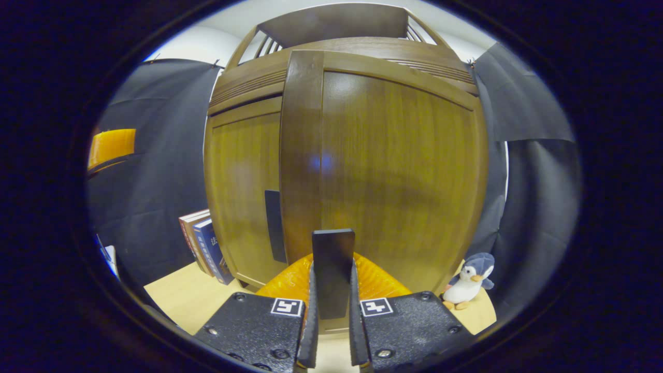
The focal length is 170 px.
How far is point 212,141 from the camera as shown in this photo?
0.917ft

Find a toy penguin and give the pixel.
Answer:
(469, 282)

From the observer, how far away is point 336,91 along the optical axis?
0.135 m

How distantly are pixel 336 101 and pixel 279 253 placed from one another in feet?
0.910

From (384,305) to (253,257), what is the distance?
36.7 cm

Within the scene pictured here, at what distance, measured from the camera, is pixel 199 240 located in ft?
1.211

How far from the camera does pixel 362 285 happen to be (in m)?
0.087

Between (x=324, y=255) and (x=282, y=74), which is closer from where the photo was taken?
(x=324, y=255)

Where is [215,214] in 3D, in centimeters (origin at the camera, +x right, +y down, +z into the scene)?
(-28.3, 6.5, 32.5)

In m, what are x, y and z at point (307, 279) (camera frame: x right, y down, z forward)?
(-0.017, 0.068, 0.097)

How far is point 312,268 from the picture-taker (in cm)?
11.2

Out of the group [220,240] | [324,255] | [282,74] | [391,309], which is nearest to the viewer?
[391,309]

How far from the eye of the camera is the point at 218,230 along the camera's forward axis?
0.340m

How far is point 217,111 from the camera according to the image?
25.8 centimetres

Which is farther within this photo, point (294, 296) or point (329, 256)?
point (329, 256)

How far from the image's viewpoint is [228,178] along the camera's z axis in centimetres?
28.9

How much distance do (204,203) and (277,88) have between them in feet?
3.248

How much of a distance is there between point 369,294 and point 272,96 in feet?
1.053
